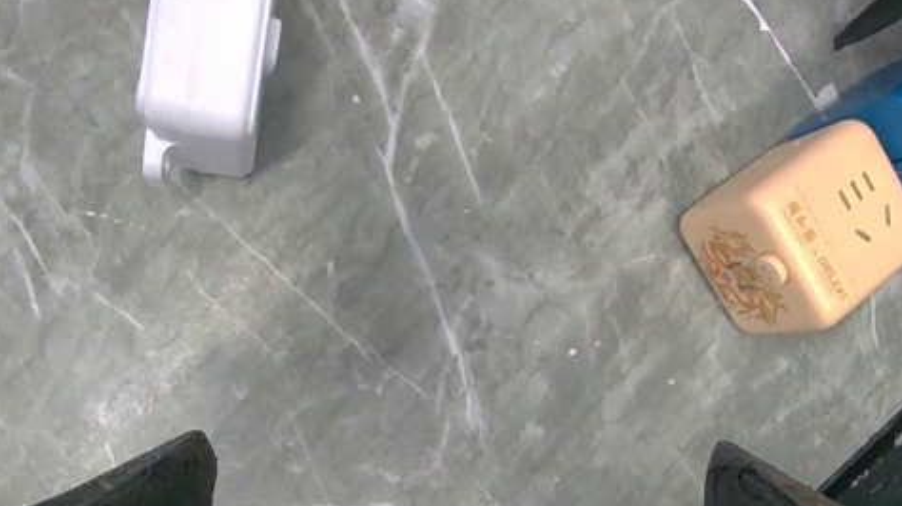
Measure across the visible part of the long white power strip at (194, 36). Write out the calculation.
True size: about 3.3 cm
Endpoints: (147, 30), (277, 48)
Size in the image = sqrt((277 - 147)^2 + (48 - 30)^2) = 131 px
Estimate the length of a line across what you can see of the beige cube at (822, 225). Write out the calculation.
True size: about 7.4 cm
Endpoints: (714, 287), (899, 182)
Size in the image = sqrt((899 - 714)^2 + (287 - 182)^2) = 213 px
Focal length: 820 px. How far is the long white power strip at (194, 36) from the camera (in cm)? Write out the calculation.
Distance = focal length * true size / size in the image = 820 * 3.3 / 131 = 20.7 cm
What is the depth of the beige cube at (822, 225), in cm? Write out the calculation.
Distance = focal length * true size / size in the image = 820 * 7.4 / 213 = 28.5 cm
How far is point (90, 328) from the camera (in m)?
0.285
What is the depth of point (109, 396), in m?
0.288
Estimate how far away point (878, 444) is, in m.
0.368
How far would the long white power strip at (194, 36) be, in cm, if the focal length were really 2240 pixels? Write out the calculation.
Distance = focal length * true size / size in the image = 2240 * 3.3 / 131 = 56.4 cm
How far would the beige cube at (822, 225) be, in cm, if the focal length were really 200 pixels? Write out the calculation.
Distance = focal length * true size / size in the image = 200 * 7.4 / 213 = 6.9 cm
